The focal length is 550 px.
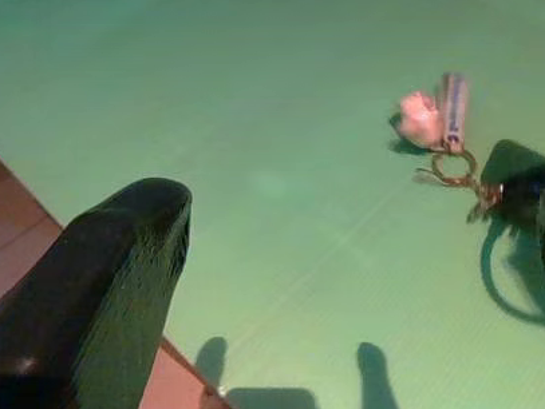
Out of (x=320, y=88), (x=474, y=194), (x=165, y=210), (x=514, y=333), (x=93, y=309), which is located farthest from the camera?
(x=320, y=88)

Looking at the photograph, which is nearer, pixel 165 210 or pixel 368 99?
pixel 165 210

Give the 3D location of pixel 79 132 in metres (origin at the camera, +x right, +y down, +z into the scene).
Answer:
(-0.129, -0.048, 0.375)

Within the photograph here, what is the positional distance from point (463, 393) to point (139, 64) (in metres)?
0.314

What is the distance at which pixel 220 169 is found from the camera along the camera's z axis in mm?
353

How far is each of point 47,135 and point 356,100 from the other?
0.212 metres

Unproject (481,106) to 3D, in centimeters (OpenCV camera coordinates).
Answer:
(14.9, -7.0, 37.6)

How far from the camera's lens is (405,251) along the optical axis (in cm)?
31.2

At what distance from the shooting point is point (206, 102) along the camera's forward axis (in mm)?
389

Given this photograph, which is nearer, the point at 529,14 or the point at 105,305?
the point at 105,305

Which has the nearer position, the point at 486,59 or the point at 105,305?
the point at 105,305

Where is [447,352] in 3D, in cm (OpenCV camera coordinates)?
(8.9, 7.5, 27.7)

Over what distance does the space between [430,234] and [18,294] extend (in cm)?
27.9

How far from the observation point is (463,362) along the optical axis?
27.3cm

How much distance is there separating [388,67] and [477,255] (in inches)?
6.57

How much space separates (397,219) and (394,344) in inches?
3.02

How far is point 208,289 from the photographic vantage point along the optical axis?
30.4cm

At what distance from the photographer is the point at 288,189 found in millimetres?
341

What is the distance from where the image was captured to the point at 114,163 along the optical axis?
14.13 inches

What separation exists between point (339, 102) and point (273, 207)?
0.101 m

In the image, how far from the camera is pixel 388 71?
401mm

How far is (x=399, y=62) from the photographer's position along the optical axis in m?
0.407

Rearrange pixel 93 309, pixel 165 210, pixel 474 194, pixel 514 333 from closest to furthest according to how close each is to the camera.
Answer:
pixel 93 309, pixel 165 210, pixel 514 333, pixel 474 194
